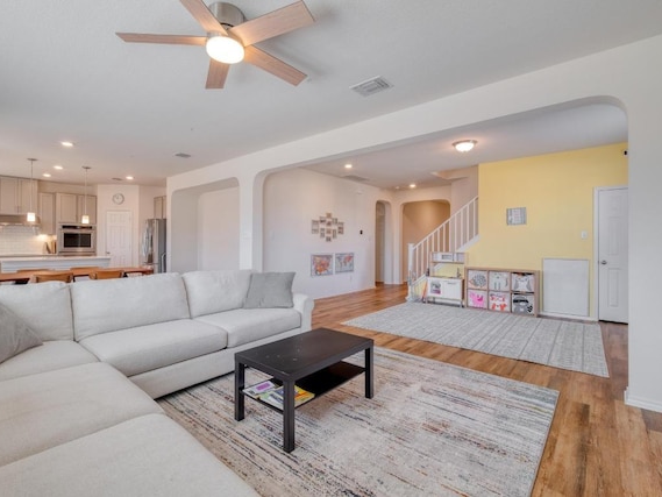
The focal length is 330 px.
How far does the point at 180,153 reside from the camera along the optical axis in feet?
17.4

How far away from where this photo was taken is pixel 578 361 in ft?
11.1

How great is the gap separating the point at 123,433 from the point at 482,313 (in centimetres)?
537

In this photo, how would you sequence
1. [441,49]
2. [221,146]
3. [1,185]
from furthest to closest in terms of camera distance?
[1,185] > [221,146] > [441,49]

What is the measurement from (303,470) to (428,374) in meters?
1.62

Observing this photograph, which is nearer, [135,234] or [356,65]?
[356,65]

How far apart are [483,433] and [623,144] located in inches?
198

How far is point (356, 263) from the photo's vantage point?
8.03 meters

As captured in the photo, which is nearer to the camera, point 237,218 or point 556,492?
point 556,492

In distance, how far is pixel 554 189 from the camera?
17.8ft

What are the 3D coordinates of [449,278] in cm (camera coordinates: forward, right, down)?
(627, 220, 56)

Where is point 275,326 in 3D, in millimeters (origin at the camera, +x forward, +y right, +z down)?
(3157, -539, 745)

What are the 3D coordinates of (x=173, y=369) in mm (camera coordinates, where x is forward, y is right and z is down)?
(2399, -1156, 887)

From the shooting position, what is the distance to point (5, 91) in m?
3.08

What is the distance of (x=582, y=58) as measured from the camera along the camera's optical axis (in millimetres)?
2678

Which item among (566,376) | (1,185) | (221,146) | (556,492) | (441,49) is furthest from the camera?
(1,185)

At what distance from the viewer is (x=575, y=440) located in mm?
2052

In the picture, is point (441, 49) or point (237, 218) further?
point (237, 218)

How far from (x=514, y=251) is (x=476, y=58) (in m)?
4.01

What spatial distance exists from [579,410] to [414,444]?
1.36 metres

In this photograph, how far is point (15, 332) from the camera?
1.99 metres

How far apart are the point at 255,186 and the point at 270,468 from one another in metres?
4.37

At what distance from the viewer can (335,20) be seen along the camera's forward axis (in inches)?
86.0
